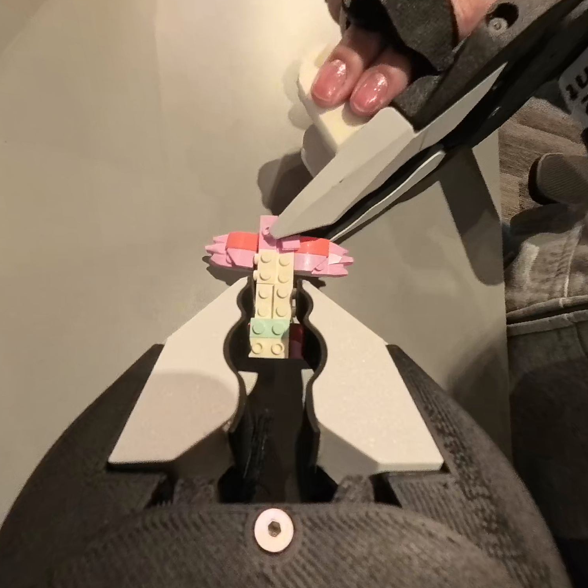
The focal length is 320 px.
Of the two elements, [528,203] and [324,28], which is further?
[528,203]

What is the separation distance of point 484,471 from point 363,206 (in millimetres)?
128

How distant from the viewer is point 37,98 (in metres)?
0.169

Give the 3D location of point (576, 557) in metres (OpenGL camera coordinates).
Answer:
(0.178, -0.167, -0.198)

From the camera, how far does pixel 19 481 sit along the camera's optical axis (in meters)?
0.120

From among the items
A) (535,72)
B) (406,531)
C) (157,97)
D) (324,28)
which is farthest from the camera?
(324,28)

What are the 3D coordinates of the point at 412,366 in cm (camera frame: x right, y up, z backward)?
(3.3, -2.1, -8.9)

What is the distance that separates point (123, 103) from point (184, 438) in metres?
0.194

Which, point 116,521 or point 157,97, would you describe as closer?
point 116,521

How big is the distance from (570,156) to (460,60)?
434 mm

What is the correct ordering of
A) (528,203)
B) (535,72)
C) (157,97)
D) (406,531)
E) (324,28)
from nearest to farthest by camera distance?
1. (406,531)
2. (535,72)
3. (157,97)
4. (324,28)
5. (528,203)

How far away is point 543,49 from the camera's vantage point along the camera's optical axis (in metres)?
0.128

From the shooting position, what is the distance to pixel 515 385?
0.678ft

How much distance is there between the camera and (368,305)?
0.187 m

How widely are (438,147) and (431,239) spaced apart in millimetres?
62

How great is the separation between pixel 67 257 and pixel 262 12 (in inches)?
8.15

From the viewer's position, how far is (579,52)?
157 mm

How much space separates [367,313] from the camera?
0.608ft

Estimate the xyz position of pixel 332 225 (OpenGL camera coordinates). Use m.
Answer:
(0.019, 0.033, -0.163)

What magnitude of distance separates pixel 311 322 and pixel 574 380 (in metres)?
0.175

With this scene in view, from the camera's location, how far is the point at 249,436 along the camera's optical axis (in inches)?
5.66

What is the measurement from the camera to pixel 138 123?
18.0 centimetres
